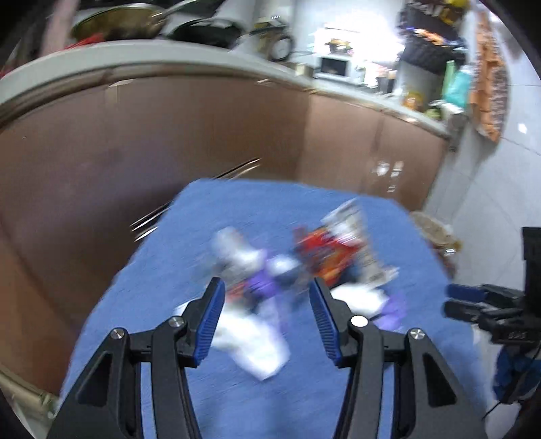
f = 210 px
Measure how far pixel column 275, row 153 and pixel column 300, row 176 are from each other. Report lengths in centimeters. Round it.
Approx. 50 cm.

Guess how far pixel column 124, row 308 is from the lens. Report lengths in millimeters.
Approx. 195 mm.

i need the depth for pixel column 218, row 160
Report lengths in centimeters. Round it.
Approx. 57 cm.

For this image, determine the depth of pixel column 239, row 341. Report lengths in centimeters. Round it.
Approx. 18 cm.

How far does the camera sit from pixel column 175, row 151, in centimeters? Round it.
Approx. 41 cm.

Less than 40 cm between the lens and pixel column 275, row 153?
No.

